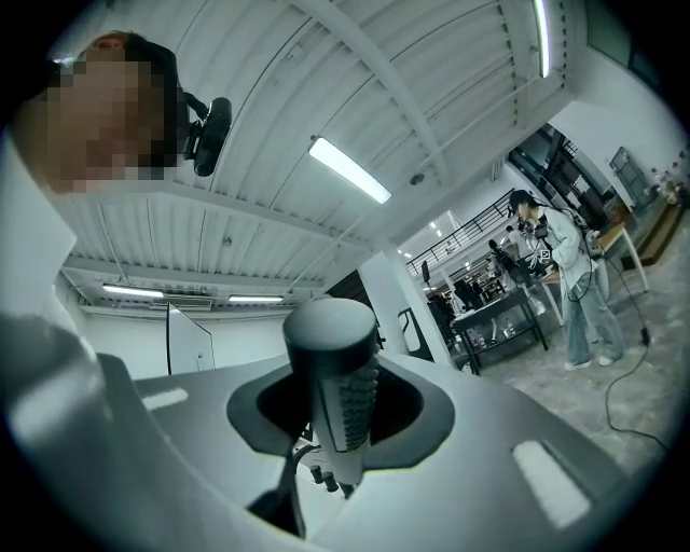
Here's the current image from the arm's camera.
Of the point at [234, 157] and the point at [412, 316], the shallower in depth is the point at [234, 157].
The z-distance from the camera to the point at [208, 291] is 9 feet.
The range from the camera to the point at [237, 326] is 12 feet.
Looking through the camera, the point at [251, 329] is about 13 feet away.
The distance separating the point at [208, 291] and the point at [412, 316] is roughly 14 feet.
